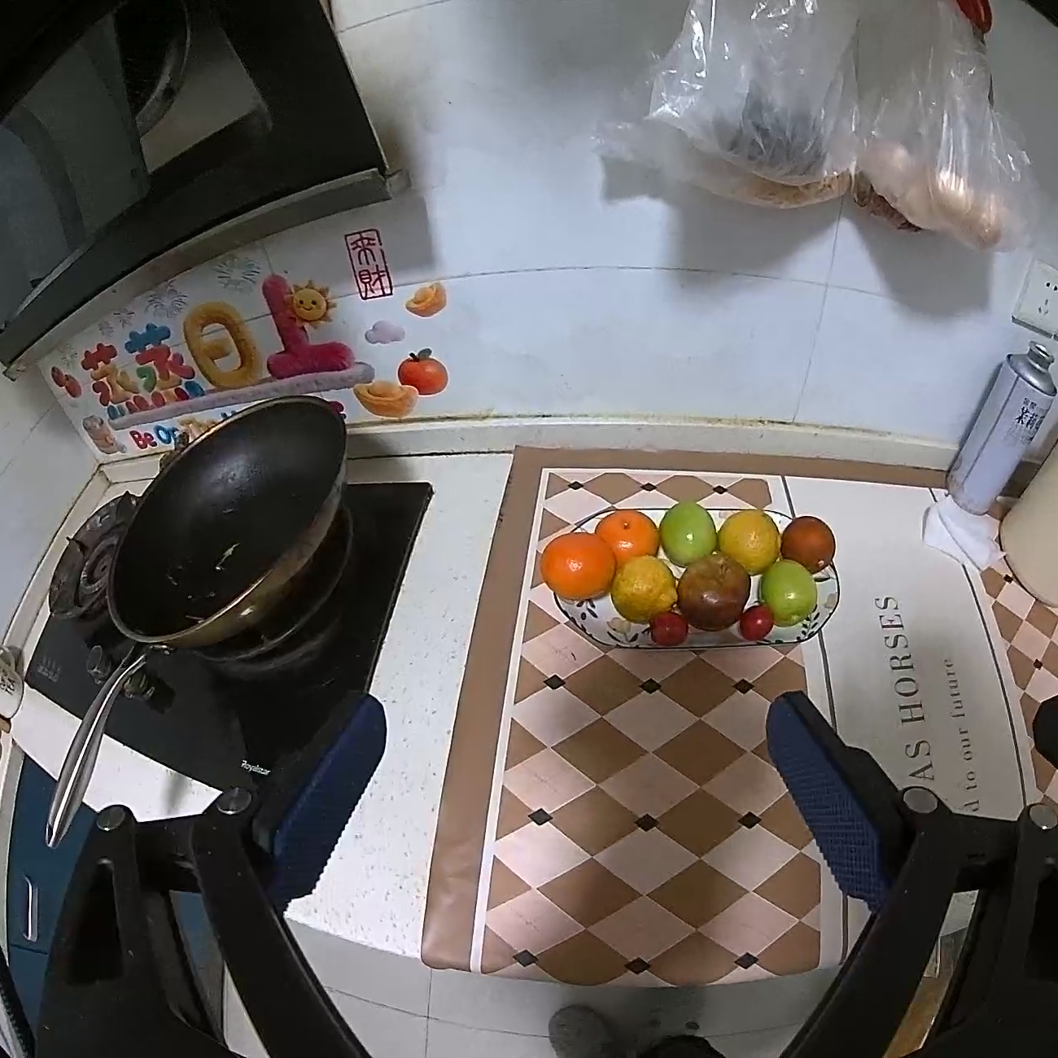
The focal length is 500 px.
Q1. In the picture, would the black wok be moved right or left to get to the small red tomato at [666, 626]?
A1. right

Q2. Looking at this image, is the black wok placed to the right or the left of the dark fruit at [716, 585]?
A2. left

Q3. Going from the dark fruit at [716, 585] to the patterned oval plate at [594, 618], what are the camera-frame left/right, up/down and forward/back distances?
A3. left 9.9 cm, down 3.2 cm, forward 4.5 cm

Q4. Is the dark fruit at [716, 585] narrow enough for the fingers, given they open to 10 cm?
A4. yes

